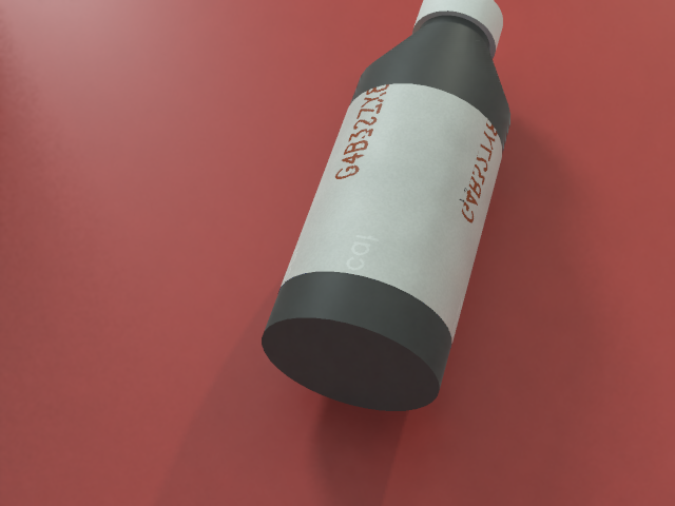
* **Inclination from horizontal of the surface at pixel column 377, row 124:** 23 deg
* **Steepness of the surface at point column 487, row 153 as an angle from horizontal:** 62 deg
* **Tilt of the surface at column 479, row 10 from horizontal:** 30 deg
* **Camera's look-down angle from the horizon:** 57 deg
